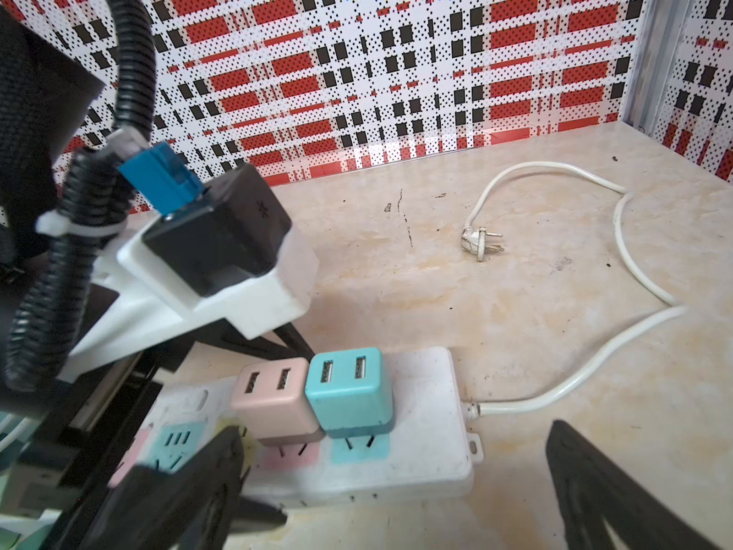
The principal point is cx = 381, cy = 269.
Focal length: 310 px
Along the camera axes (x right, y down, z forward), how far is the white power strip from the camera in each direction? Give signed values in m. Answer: [0.020, 0.086, 0.175]
